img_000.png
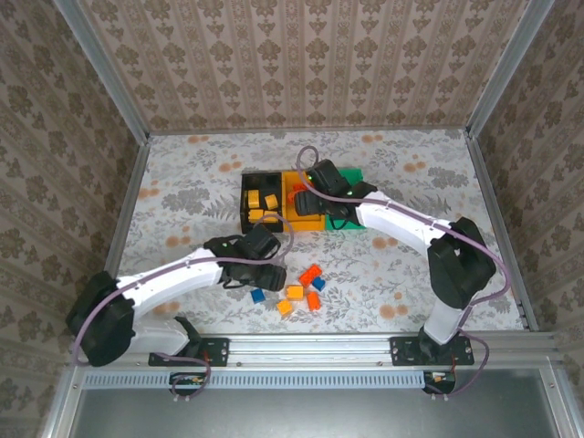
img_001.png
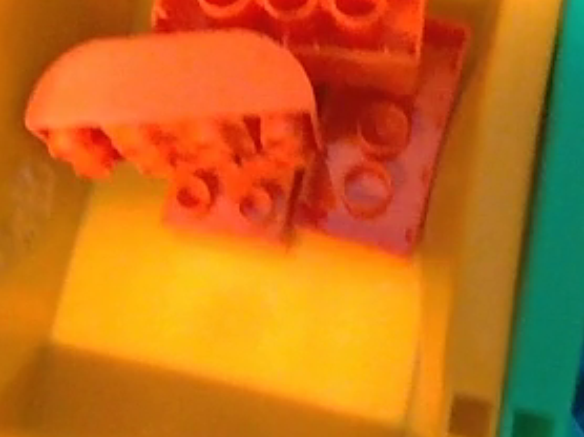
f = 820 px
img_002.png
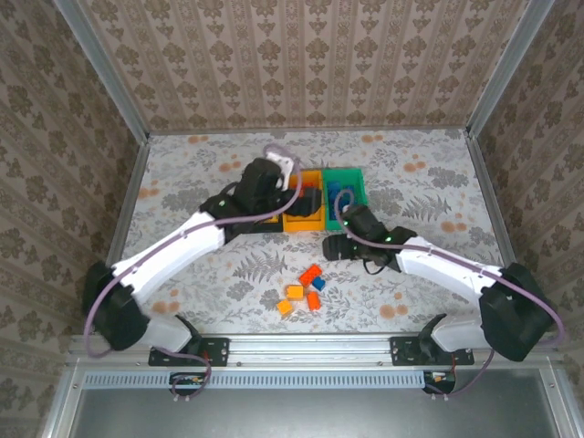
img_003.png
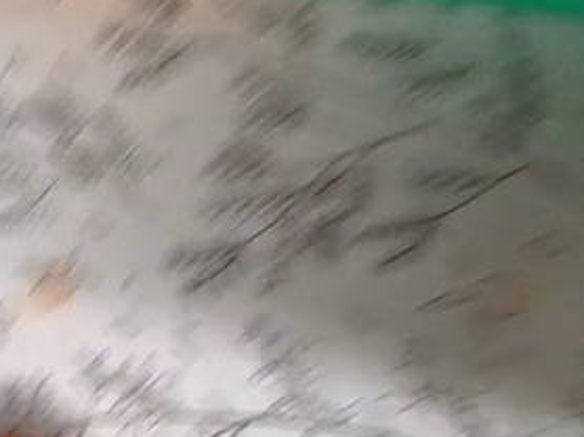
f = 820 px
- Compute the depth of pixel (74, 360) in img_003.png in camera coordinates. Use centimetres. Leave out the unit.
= 18.1
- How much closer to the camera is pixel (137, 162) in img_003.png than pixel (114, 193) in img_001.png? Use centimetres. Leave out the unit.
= 4.8
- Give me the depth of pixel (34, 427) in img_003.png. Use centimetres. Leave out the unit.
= 18.2
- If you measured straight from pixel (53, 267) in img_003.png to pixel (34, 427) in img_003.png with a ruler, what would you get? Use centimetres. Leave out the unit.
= 3.6
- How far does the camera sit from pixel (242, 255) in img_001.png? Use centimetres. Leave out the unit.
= 22.2
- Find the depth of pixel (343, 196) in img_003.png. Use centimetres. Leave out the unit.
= 17.2
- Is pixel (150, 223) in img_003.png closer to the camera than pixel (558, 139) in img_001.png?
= no
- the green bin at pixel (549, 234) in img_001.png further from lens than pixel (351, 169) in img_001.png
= no
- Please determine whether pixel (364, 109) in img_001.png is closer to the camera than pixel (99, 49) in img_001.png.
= no
